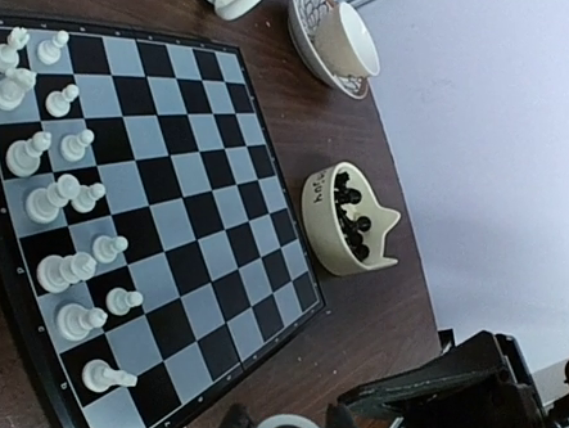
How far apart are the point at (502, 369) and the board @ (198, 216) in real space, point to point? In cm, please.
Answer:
It's about 22.3 centimetres.
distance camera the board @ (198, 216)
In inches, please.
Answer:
It's about 12.2 inches away.
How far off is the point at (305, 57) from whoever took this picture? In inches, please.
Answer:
Around 21.8 inches.
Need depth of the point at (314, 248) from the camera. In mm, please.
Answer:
458 millimetres.
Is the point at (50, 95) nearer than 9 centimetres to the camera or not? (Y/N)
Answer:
N
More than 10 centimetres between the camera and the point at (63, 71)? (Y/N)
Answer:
Y
